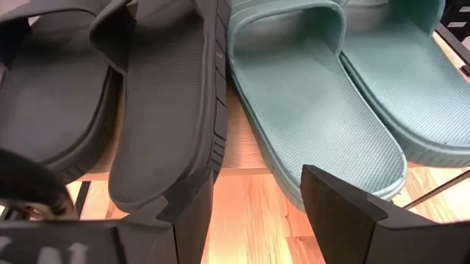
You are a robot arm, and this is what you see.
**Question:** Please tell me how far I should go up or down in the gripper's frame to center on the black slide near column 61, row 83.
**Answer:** 3.0 centimetres up.

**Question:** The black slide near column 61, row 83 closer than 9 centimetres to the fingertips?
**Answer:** No.

